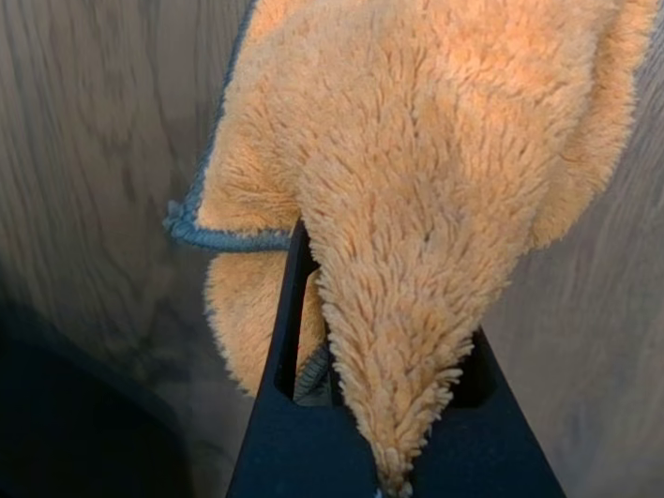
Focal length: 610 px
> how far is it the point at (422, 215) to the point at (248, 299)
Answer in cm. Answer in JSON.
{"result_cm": 6.3}
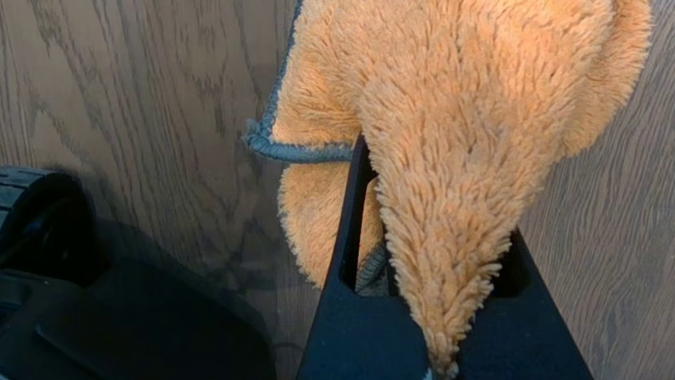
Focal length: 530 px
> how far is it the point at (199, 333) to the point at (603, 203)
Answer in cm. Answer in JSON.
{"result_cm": 39.8}
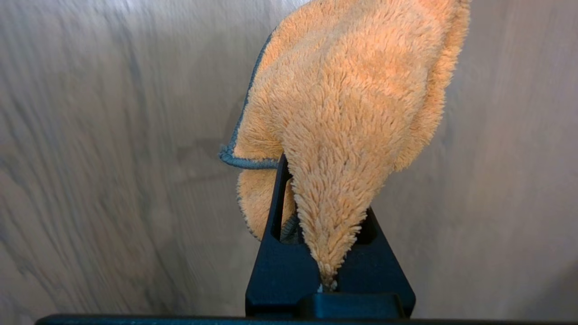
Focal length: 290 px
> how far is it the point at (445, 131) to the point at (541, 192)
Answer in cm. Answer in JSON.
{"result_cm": 21.2}
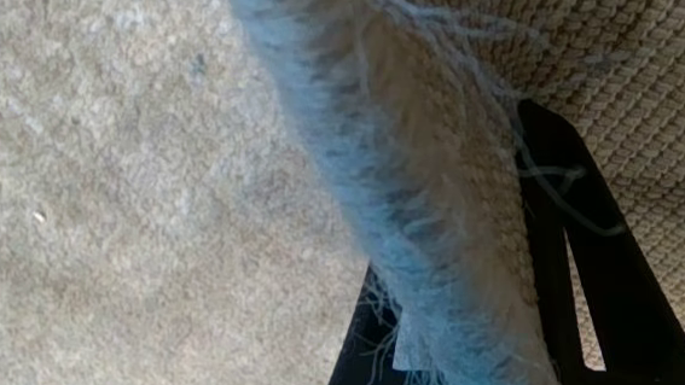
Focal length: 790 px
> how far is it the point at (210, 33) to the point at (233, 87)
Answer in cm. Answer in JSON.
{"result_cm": 1.7}
